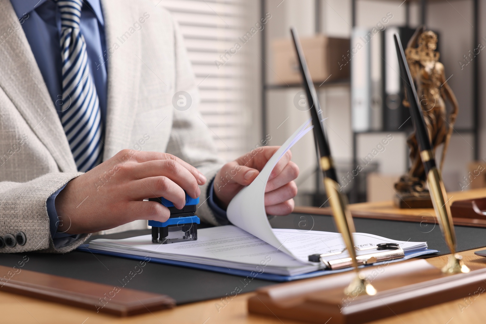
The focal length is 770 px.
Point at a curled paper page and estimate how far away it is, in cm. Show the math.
Location: (255, 199)
Endpoints: (249, 233), (309, 119)
Size in the image = √((309 - 249)² + (233 - 119)²) = 129 px
Real size ≈ 11.9 cm
Depth = focal length × real size / size in the image = 770 × 11.9 / 129 = 71.0 cm
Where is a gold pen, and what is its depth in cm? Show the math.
Location: (331, 177)
Endpoints: (294, 29), (362, 294)
Size in the image = √((362 - 294)² + (294 - 29)²) = 274 px
Real size ≈ 18.2 cm
Depth = focal length × real size / size in the image = 770 × 18.2 / 274 = 51.1 cm
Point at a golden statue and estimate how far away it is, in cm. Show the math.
Location: (431, 114)
Endpoints: (420, 207), (433, 32)
Size in the image = √((433 - 420)² + (207 - 32)²) = 175 px
Real size ≈ 24.4 cm
Depth = focal length × real size / size in the image = 770 × 24.4 / 175 = 107.4 cm
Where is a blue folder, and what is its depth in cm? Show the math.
Location: (247, 273)
Endpoints: (80, 249), (437, 251)
Size in the image = √((437 - 80)² + (251 - 249)²) = 357 px
Real size ≈ 28.5 cm
Depth = focal length × real size / size in the image = 770 × 28.5 / 357 = 61.5 cm
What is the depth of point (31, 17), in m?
1.005
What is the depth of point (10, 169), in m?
0.945
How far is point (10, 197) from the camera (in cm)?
73.8
